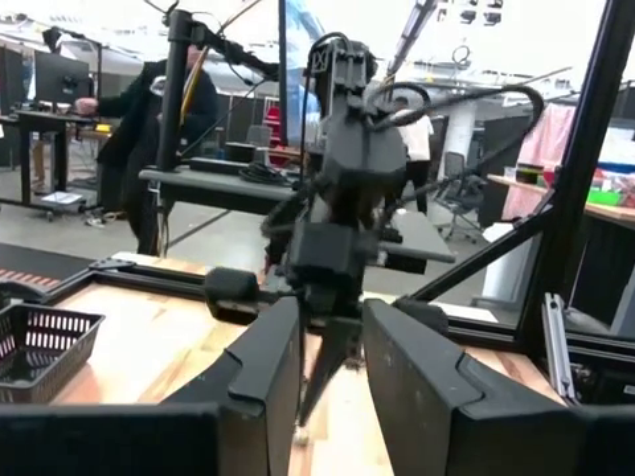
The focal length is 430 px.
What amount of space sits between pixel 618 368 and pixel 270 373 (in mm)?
794

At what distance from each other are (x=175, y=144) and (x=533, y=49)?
3784 millimetres

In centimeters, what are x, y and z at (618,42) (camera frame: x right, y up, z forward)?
(39.0, 25.3, 57.6)

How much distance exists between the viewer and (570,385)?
58.9 centimetres

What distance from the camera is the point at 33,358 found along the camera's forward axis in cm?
47.6

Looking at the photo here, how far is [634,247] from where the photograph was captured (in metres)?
2.29

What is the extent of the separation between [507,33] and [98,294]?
13.559 feet

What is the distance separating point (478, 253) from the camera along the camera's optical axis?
0.67m

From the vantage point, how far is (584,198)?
24.84 inches

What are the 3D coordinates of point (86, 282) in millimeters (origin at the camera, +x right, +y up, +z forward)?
(-381, -73, 682)

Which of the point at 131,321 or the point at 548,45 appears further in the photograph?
the point at 548,45

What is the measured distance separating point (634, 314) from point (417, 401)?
2.64 metres

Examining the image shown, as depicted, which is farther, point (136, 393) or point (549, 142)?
point (549, 142)

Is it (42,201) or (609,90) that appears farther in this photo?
(42,201)

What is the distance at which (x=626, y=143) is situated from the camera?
233.9cm

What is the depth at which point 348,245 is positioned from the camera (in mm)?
296

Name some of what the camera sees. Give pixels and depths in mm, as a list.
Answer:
- black basket (4, 357): 458 mm

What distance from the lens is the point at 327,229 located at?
0.30 meters
